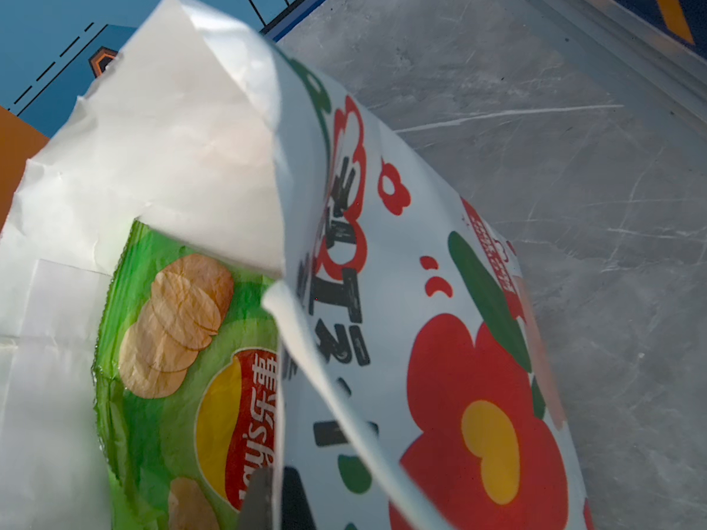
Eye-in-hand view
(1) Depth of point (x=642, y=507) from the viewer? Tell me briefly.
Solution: Maybe 26.2 cm.
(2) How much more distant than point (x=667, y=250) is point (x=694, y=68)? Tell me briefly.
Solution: That's about 8.3 cm.
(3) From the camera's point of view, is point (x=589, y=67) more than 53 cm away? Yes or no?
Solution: no
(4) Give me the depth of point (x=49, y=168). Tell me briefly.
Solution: 15.5 cm.
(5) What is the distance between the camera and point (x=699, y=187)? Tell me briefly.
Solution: 30.9 cm.
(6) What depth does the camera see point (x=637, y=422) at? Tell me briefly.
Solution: Somewhere near 27.5 cm.
